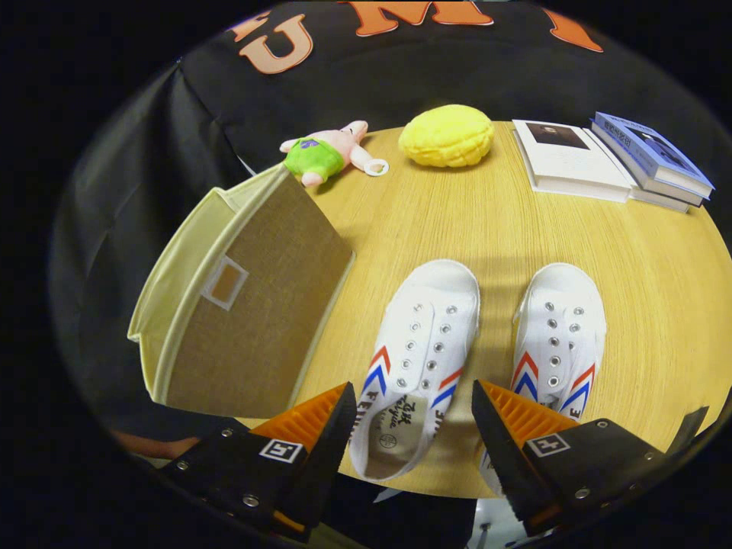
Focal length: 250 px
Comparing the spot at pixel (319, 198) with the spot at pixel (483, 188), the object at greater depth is the spot at pixel (319, 198).
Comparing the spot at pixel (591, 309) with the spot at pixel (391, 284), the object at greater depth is the spot at pixel (391, 284).
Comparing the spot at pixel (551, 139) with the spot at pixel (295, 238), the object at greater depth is the spot at pixel (551, 139).
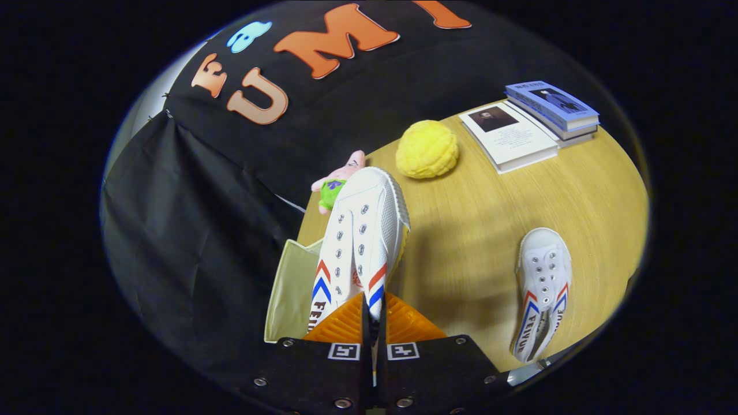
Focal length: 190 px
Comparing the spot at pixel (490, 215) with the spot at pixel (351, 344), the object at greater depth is the spot at pixel (490, 215).
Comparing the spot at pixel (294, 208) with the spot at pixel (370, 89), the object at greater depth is the spot at pixel (294, 208).
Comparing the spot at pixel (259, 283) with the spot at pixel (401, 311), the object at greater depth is the spot at pixel (259, 283).
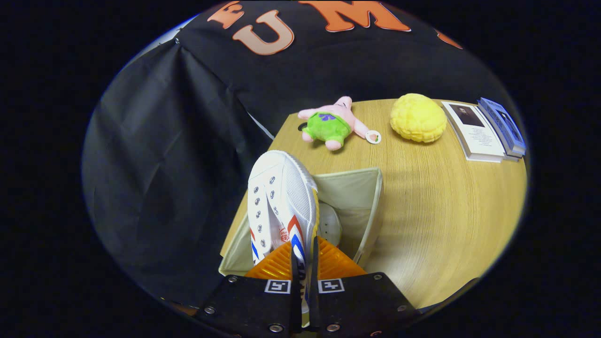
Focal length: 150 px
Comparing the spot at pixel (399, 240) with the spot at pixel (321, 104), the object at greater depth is the spot at pixel (321, 104).
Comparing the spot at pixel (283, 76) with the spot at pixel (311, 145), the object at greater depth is the spot at pixel (283, 76).
